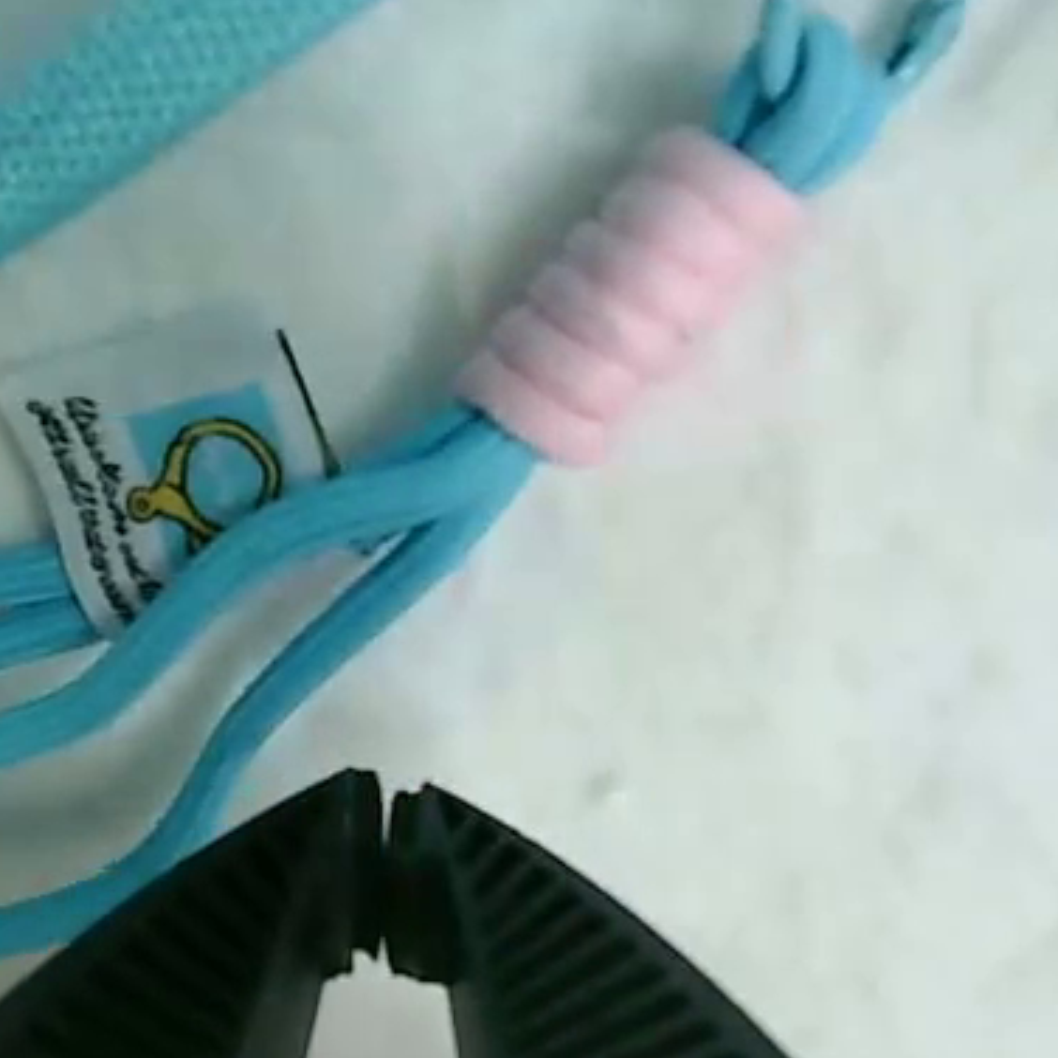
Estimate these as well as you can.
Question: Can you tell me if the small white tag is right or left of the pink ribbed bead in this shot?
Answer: left

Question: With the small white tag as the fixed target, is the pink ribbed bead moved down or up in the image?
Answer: down

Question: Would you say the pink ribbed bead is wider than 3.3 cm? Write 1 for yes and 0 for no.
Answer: 0

